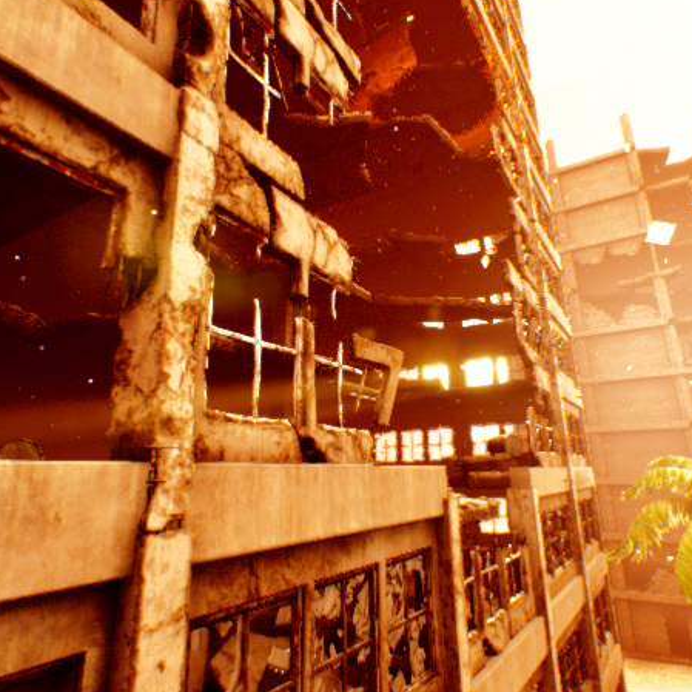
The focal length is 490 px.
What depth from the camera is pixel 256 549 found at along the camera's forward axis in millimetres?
4027

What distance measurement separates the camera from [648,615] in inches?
1130

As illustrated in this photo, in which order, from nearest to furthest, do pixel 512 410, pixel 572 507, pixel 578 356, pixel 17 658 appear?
1. pixel 17 658
2. pixel 572 507
3. pixel 512 410
4. pixel 578 356

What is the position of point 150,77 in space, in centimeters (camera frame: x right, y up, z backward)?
(-154, 212, -377)

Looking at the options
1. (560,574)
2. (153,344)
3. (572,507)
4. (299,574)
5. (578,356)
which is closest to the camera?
(153,344)

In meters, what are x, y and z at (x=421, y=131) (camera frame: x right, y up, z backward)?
(2.58, 7.37, -16.62)

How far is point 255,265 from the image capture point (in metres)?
14.5

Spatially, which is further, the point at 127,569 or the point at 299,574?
the point at 299,574

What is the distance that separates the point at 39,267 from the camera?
44.9ft

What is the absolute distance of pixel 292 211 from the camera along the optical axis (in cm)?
537

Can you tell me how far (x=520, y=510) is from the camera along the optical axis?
37.2 feet

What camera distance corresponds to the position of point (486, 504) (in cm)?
923

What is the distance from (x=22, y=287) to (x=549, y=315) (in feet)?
56.3

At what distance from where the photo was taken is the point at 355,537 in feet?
17.9

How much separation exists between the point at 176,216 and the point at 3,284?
14.5 m

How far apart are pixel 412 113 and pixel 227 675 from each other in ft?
67.5

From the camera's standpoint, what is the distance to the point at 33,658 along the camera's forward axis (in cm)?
271

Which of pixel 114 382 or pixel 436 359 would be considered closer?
pixel 114 382

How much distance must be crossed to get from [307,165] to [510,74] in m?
10.4

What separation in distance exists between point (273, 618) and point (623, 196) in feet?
116

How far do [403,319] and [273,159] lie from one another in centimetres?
1451

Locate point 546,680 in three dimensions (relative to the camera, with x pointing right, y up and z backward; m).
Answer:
(4.09, -6.81, -10.47)

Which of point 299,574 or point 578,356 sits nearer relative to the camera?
point 299,574
